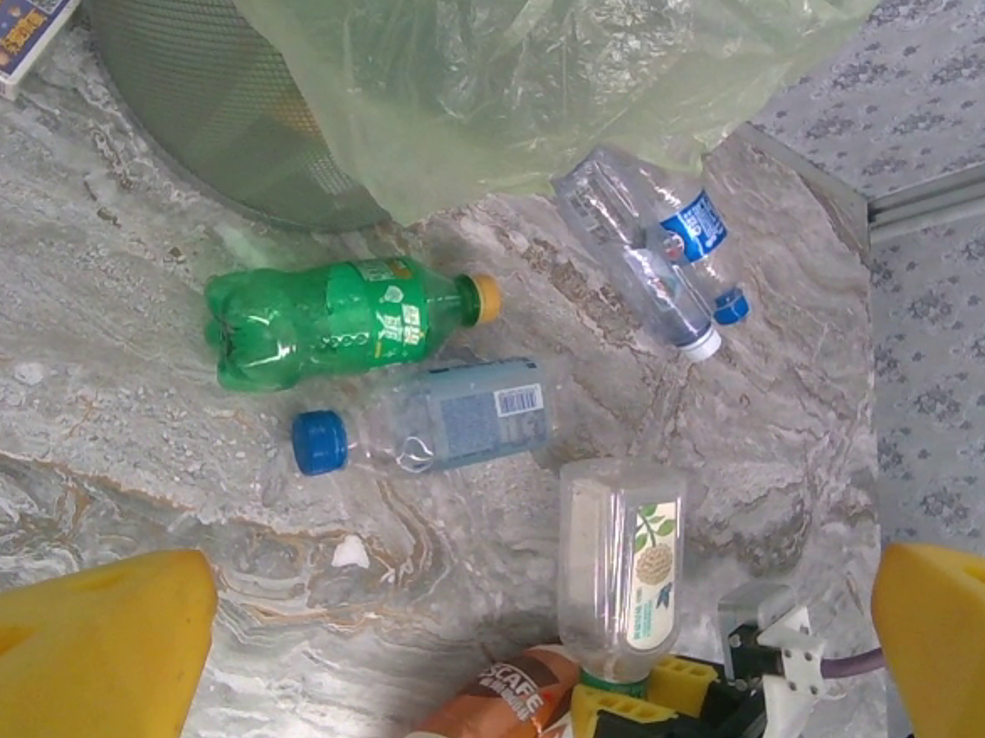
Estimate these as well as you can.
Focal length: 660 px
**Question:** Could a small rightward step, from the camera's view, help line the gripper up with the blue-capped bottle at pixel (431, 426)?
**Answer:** no

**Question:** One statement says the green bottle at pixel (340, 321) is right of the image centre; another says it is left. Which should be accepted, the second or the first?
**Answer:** the second

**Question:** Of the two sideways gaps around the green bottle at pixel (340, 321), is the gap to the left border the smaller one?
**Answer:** yes

